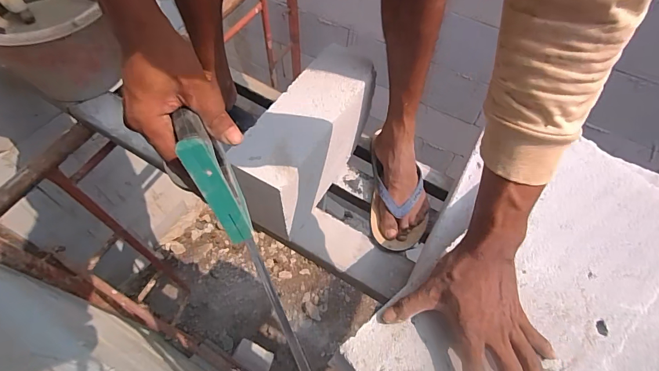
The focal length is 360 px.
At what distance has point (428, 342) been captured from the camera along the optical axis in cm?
38.4

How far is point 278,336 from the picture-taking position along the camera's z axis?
2168 millimetres

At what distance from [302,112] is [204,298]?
6.895 ft

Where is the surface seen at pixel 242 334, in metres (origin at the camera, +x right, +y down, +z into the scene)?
(-0.527, 0.902, 2.151)

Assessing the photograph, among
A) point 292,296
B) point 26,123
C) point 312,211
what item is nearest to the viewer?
point 312,211

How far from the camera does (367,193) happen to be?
71.8 centimetres

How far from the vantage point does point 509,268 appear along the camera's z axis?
1.141 feet

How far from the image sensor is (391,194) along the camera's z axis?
0.657m

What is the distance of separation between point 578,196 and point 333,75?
0.408 meters

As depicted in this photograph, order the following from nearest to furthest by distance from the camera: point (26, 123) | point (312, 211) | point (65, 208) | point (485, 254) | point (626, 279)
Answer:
point (485, 254) < point (626, 279) < point (312, 211) < point (26, 123) < point (65, 208)

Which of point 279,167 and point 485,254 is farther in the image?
point 279,167

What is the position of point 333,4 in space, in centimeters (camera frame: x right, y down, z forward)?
(1.9, -77.0, 151.8)

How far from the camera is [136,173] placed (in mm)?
1982

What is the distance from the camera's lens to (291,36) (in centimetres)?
156.4

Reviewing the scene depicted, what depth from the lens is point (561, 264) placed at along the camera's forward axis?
0.440 metres

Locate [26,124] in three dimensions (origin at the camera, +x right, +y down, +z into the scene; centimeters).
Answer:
(-119.2, -23.9, 140.4)

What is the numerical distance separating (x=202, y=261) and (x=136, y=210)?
1.943ft

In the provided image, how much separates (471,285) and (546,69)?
0.201 meters

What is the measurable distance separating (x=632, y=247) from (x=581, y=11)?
1.214ft

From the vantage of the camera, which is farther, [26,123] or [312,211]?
[26,123]

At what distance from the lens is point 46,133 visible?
146.9 cm

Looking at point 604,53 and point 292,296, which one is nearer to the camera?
point 604,53

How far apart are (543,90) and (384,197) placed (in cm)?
40.6
